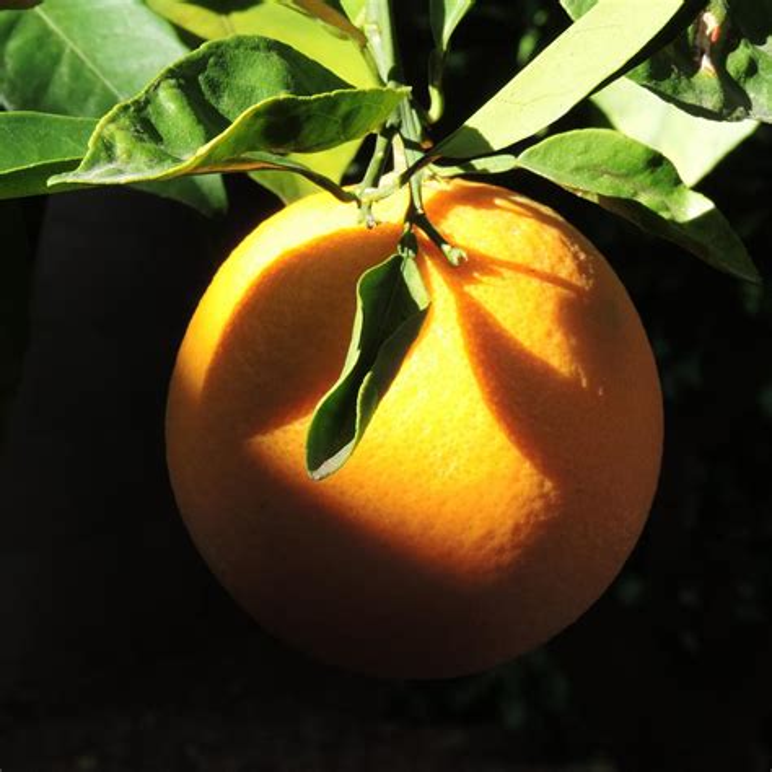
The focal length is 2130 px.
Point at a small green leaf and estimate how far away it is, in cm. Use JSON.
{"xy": [228, 114], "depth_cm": 32.0}
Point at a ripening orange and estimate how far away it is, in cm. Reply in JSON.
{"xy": [440, 445], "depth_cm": 34.2}
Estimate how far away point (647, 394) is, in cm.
36.6
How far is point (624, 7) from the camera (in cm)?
32.1
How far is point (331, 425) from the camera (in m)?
0.310
